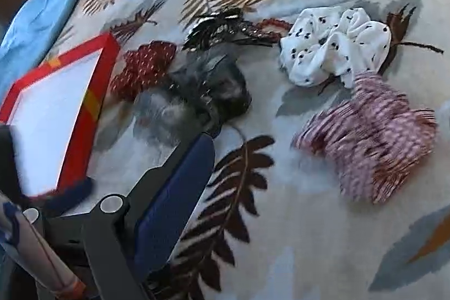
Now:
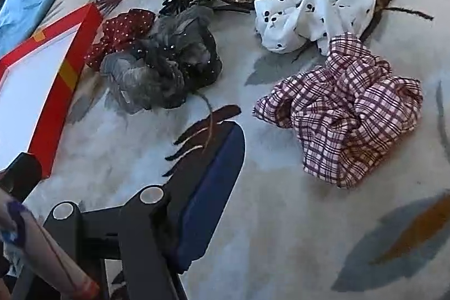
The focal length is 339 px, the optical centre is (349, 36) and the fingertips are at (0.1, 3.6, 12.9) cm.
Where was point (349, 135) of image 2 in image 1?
[378, 162]
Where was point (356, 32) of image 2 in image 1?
[375, 67]
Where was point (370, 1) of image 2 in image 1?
[387, 38]
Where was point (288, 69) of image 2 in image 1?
[316, 102]
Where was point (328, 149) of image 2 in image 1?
[361, 174]
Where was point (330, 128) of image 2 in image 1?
[361, 156]
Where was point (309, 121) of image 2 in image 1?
[343, 151]
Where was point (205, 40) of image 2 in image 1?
[235, 76]
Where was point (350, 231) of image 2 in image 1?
[383, 240]
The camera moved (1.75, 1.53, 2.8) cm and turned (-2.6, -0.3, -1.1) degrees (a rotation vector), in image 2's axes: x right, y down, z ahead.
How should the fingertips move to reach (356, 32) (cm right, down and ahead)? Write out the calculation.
Match in image 1: (375, 67)
Lens distortion: too large to triangulate
Estimated depth ≈ 24.0 cm
Right of the camera = (x - centre x) × depth / focal length = (356 - 349) × 24.0 / 339 = 0.5 cm
Down from the camera = (y - centre y) × depth / focal length = (32 - 36) × 24.0 / 339 = -0.3 cm
From the fingertips = (right, down, depth) - fingertips = (0.5, -0.3, 24.0) - (0.1, 3.6, 12.9) = (0.4, -3.9, 11.1) cm
Between the fingers? no
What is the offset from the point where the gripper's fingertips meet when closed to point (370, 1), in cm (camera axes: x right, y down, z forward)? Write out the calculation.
Match in image 1: (387, 38)
Lens distortion: small
Corrected for the turn = (387, 38) rotated by (2.6, 0.3, 1.1) degrees = (389, 23)
Shift in y = 23 - 1 = 22 px
Pixels from centre = 23 - 36 = -13 px
Depth = (focal length × move down - pixels from centre × move ahead) / shift = (339 × 1.53 - (-13) × 2.8) / 22 = (518.67 - (-36.4)) / 22 = 555.07 / 22 = 25.2 cm
Right of the camera = (x - centre x) × depth / focal length = (370 - 349) × 25.2 / 339 = 1.6 cm
Down from the camera = (y - centre y) × depth / focal length = (1 - 36) × 25.2 / 339 = -2.6 cm
From the fingertips = (right, down, depth) - fingertips = (1.6, -2.6, 25.2) - (0.1, 3.6, 12.9) = (1.5, -6.2, 12.3) cm
Between the fingers? no
